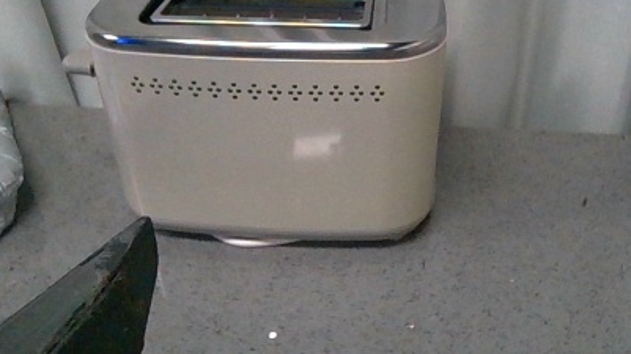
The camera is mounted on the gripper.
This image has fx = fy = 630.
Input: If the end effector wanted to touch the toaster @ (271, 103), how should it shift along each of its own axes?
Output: 6.1 centimeters left, 14.3 centimeters down, 28.0 centimeters forward
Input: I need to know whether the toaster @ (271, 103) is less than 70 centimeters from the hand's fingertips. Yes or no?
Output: yes
